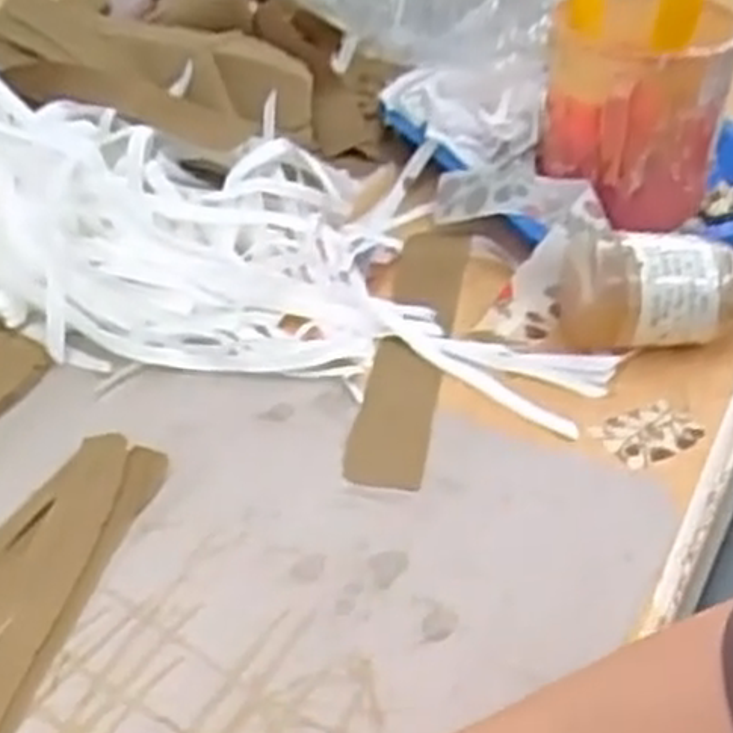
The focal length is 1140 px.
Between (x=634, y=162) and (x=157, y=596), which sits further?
(x=634, y=162)

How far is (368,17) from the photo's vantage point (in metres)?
0.903

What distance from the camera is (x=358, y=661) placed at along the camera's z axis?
47.0 centimetres

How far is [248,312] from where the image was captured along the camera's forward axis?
0.654 metres

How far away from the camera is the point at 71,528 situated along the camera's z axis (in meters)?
0.525

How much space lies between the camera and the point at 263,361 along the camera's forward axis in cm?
62.8

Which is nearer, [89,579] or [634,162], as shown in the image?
[89,579]

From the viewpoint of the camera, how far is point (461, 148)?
0.777 m

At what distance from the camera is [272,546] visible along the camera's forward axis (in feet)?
1.726

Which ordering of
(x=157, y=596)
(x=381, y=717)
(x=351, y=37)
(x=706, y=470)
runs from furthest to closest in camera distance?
(x=351, y=37)
(x=706, y=470)
(x=157, y=596)
(x=381, y=717)

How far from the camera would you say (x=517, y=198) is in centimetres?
72.4

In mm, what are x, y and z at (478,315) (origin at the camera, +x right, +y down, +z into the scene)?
(68, -30, 694)

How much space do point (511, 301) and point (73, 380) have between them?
0.840 ft

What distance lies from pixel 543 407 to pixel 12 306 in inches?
11.60

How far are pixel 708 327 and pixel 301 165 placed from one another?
0.274 meters

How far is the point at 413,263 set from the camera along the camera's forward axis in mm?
725

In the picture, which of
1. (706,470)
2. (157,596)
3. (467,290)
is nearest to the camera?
(157,596)

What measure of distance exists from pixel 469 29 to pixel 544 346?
0.974ft

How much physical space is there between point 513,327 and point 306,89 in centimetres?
25.8

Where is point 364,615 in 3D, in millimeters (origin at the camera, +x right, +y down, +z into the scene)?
(-1, 110, 494)

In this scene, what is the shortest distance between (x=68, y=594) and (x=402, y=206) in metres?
0.389

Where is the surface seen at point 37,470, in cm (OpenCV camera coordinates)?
(-16.4, 5.2, 56.7)

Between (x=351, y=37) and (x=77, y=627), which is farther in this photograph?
(x=351, y=37)
